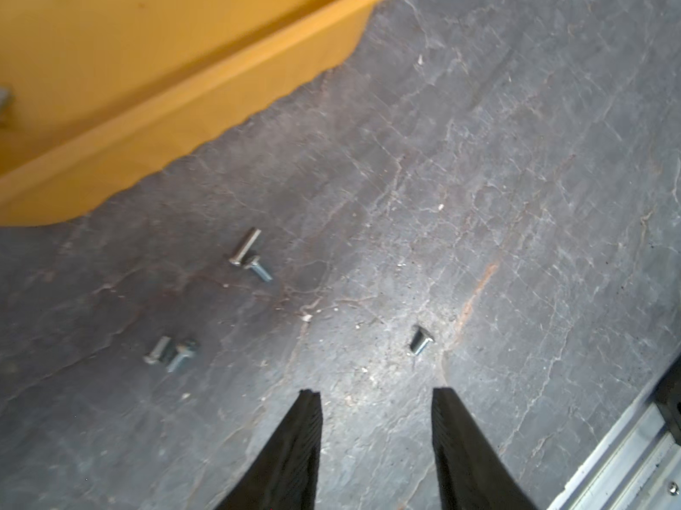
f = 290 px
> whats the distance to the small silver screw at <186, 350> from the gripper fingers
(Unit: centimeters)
11.0 cm
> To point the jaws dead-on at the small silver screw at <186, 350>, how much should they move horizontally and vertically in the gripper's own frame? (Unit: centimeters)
left by 9.6 cm and down by 2.5 cm
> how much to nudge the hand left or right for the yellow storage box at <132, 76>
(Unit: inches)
left by 4.9 in
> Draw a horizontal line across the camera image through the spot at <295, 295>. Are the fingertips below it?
yes
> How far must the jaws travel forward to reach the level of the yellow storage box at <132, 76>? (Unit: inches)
4.3 in
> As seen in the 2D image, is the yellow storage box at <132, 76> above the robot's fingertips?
yes
